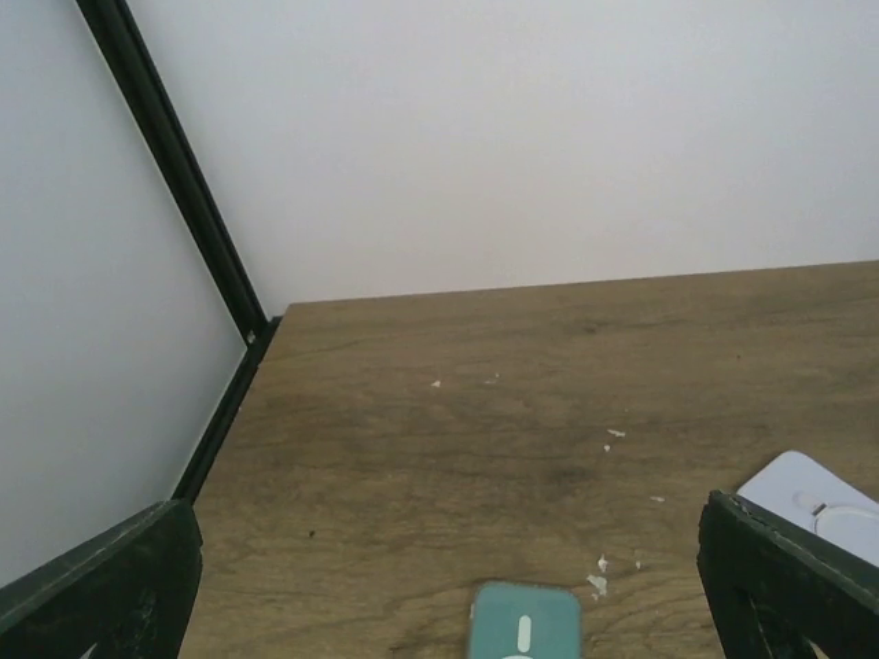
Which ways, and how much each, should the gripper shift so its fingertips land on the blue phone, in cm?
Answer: 4.8 to the right, 25.5 down, 17.4 forward
